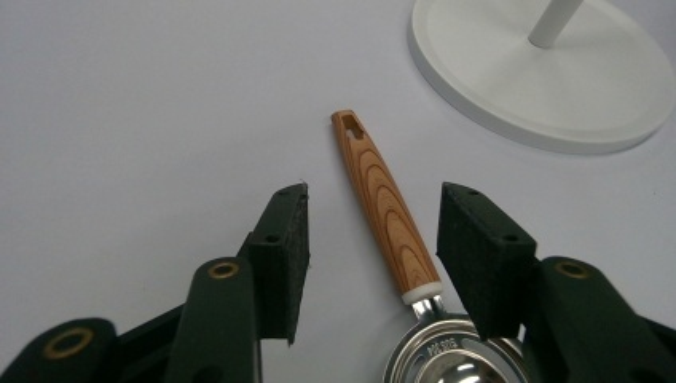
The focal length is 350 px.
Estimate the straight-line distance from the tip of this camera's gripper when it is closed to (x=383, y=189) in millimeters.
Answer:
66

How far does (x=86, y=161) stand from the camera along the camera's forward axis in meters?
0.191

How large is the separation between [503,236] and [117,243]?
173 millimetres

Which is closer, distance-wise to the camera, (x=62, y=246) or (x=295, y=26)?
(x=62, y=246)

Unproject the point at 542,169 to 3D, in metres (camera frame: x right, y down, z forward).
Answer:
(0.129, -0.014, 0.217)

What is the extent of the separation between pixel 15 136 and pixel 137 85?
0.071 m

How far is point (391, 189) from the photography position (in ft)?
0.585

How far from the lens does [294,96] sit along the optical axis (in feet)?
0.754

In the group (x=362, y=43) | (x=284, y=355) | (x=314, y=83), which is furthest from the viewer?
(x=362, y=43)

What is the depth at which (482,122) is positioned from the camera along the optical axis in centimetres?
23.0

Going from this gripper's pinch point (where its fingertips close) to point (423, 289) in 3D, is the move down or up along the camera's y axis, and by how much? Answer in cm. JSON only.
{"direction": "down", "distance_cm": 3.5}

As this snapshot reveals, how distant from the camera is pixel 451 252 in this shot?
3.77 inches

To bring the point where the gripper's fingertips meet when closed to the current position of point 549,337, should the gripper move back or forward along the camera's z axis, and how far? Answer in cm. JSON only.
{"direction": "back", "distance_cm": 5.0}

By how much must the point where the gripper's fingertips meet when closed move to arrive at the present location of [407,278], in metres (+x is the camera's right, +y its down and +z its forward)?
(0.021, 0.031, 0.040)

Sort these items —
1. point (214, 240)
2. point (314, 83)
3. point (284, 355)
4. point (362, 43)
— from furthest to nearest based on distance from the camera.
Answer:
point (362, 43) → point (314, 83) → point (214, 240) → point (284, 355)

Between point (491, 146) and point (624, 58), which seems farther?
point (624, 58)

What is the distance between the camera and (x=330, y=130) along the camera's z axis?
217mm

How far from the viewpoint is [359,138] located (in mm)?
202

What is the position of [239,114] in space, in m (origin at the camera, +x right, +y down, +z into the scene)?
(-0.062, -0.049, 0.218)

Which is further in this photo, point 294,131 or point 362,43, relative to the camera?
point 362,43

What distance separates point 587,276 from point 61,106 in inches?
10.59

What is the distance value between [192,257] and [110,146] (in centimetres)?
8.9

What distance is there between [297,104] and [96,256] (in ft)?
0.458

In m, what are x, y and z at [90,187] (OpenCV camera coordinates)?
(-0.132, -0.002, 0.183)

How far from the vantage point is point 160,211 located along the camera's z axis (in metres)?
0.179

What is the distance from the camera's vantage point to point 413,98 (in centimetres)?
23.9

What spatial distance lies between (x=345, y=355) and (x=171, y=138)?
0.154m
